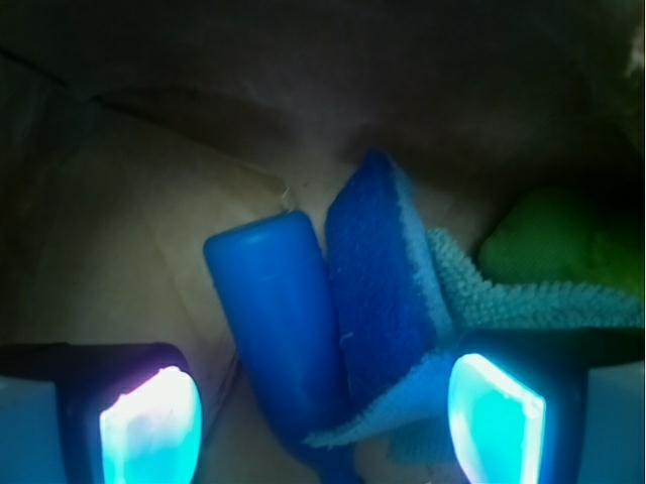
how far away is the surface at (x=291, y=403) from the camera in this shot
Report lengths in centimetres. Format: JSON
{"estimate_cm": 10.3}
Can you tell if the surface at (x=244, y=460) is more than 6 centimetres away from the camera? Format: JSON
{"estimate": true}
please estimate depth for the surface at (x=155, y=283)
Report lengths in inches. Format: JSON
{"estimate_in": 5.5}
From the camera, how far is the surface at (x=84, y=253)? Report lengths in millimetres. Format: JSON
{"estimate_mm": 140}
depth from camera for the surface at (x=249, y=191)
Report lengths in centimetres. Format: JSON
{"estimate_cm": 13.6}
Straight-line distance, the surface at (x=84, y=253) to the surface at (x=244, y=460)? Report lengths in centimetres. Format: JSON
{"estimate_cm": 11.0}
